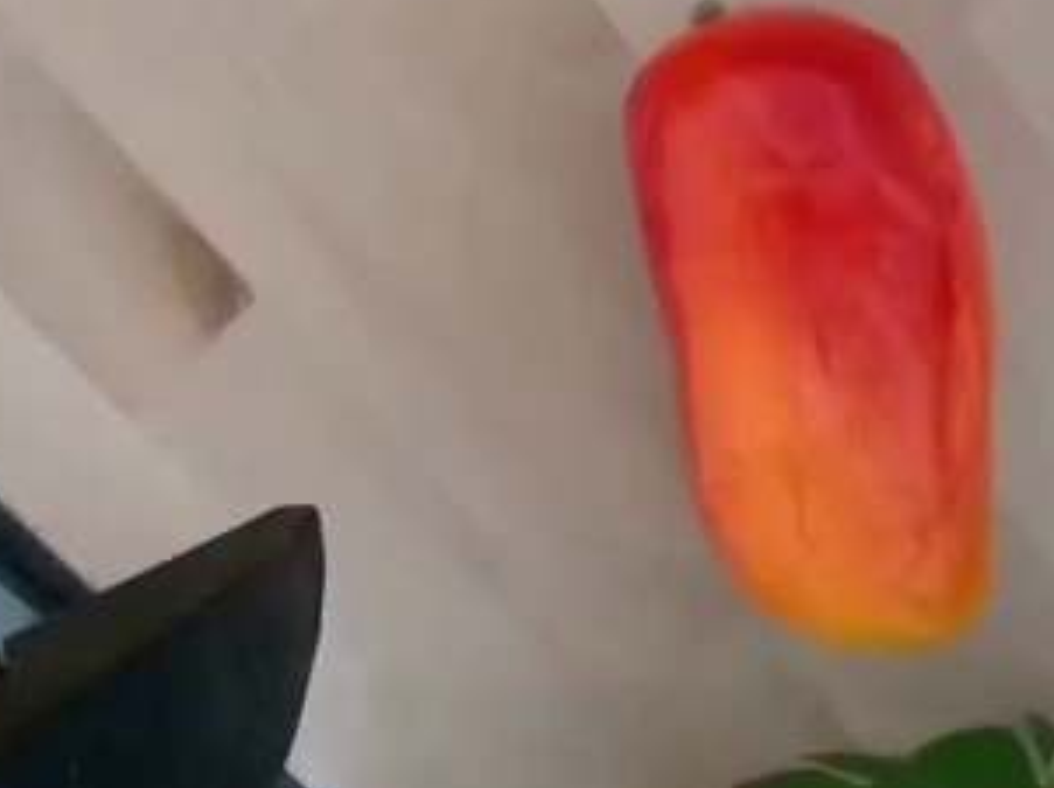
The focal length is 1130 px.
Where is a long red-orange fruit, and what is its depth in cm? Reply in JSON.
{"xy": [803, 187], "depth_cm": 16.6}
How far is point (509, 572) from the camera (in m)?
0.255
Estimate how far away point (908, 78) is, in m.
0.171
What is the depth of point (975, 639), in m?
0.246
